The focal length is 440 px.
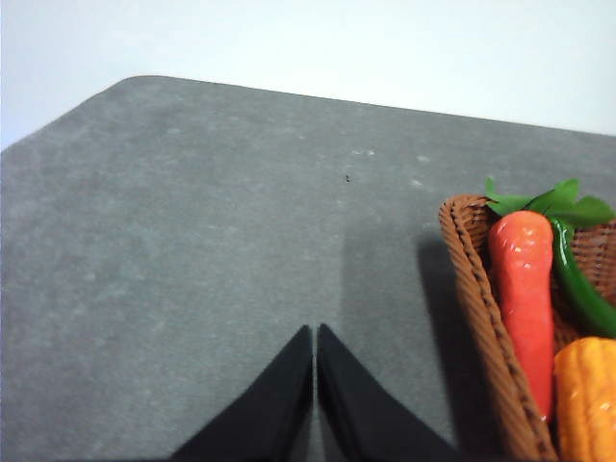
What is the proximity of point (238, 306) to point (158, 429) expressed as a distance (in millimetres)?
96

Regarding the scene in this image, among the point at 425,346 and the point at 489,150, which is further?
the point at 489,150

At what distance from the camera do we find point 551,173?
56.8 centimetres

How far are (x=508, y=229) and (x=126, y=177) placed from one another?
343 millimetres

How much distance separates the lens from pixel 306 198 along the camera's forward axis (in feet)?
1.424

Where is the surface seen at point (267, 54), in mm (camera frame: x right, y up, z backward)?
(-84, 276, -688)

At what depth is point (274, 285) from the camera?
32.1 cm

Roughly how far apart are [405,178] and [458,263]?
0.831ft

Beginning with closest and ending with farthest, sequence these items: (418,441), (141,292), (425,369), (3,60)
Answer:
(418,441)
(425,369)
(141,292)
(3,60)

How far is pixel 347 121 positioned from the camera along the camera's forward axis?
64.4 cm

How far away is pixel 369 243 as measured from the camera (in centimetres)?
38.2

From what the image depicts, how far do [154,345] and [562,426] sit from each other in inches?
8.72

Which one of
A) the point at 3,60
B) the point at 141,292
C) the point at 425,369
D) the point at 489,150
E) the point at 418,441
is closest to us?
the point at 418,441

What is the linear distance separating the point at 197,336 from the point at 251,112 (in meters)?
0.425

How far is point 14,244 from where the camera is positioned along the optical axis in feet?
1.057

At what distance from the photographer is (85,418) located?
0.219 meters

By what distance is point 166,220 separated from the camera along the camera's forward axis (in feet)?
1.220

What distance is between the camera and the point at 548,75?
69.0 cm

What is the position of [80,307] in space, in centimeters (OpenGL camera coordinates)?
(-15.3, -4.9, -28.0)

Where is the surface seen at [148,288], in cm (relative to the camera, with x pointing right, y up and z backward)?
(-11.8, -4.0, -30.2)

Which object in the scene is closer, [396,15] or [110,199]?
[110,199]

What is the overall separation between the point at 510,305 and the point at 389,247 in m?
0.129

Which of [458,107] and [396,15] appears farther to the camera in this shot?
[458,107]
